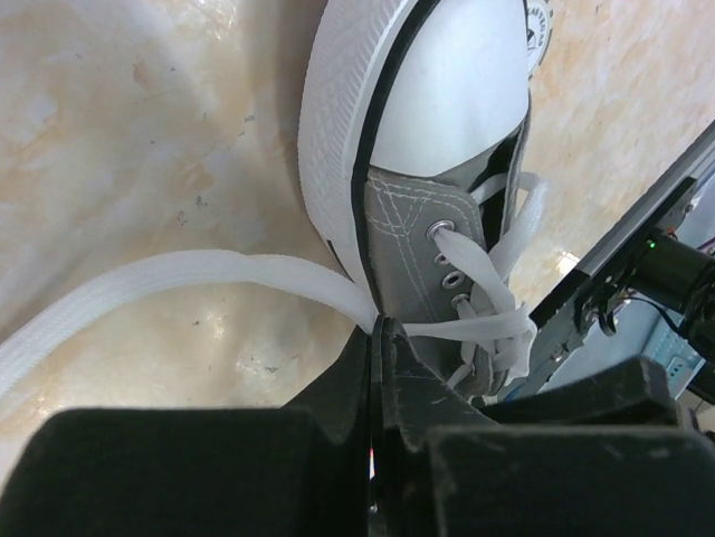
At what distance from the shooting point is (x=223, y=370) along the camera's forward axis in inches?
7.40

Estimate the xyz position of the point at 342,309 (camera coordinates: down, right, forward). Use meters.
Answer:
(0.011, -0.004, 0.132)

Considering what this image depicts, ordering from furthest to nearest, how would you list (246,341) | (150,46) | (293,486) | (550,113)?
(550,113), (246,341), (150,46), (293,486)

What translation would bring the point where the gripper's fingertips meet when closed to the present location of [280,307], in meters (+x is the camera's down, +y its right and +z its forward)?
(-0.004, -0.037, 0.042)

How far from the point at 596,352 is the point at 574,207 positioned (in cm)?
33.9

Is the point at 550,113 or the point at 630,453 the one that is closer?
the point at 630,453

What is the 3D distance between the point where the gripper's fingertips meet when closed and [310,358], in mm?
80

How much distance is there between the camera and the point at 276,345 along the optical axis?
200 millimetres

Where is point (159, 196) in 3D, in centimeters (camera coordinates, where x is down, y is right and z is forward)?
(-2.0, -5.5, 13.6)

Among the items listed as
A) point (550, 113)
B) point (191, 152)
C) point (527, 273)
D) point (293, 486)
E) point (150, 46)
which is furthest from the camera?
point (527, 273)

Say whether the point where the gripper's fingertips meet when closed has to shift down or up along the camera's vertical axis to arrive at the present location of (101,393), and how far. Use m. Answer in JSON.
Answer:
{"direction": "down", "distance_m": 0.021}

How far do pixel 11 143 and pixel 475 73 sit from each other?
0.366 ft

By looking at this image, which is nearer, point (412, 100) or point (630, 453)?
point (630, 453)

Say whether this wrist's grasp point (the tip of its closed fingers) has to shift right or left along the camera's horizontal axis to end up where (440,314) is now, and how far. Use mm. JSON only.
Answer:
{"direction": "right", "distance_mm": 24}

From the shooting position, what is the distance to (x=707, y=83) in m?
0.39

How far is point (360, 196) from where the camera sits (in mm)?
143

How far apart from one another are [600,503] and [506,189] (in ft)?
0.47

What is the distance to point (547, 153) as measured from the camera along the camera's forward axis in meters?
0.27

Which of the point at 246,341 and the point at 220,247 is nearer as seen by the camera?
the point at 220,247

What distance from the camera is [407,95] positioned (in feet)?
0.40

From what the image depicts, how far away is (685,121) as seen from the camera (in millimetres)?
398

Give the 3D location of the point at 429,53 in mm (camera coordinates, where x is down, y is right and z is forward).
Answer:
(-53, 18, 118)

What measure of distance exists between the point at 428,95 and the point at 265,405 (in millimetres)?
154

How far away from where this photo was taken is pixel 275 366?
8.16 inches

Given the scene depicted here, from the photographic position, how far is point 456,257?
0.15 metres

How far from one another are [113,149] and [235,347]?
0.09 m

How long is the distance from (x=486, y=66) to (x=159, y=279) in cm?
10.4
